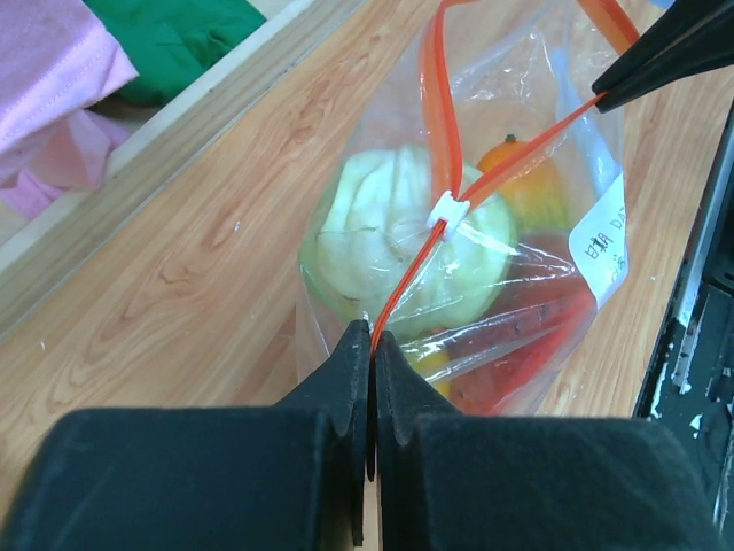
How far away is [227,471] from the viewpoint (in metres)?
0.031

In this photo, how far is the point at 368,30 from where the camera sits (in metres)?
0.474

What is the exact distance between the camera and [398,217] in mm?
168

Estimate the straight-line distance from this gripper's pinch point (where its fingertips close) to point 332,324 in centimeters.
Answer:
3.4

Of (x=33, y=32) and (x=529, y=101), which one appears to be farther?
(x=529, y=101)

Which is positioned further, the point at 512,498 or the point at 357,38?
the point at 357,38

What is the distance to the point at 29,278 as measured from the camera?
0.310 meters

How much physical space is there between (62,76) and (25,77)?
0.038 feet

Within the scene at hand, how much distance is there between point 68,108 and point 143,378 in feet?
0.692

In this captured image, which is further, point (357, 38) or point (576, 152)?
point (357, 38)

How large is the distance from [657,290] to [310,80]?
379 mm

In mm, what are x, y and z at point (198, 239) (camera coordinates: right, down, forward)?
(-143, -33, 365)

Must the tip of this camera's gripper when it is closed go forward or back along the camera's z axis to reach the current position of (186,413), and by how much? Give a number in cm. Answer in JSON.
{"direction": "back", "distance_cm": 11.5}

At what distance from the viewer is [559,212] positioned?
173 millimetres

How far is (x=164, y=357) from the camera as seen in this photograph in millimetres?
328

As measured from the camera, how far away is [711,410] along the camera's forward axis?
357 millimetres

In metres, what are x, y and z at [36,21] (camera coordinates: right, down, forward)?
(-0.115, -0.088, 0.150)

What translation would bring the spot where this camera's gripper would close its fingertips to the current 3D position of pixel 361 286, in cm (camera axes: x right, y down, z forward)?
(-0.4, -1.6, 1.9)

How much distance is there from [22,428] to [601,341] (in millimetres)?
436

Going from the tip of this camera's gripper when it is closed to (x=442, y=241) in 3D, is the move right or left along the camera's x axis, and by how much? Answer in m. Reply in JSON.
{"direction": "right", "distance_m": 0.025}

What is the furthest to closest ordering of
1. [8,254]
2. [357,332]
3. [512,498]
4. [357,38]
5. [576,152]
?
[357,38]
[8,254]
[576,152]
[357,332]
[512,498]

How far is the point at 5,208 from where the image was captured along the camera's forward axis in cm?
35.2

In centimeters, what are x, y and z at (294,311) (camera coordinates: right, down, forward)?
(-6.3, 2.5, 35.2)

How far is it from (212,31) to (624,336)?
43.2 centimetres

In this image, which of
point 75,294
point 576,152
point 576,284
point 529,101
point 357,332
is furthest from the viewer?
point 75,294

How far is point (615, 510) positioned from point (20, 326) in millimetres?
404

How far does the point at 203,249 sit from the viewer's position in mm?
362
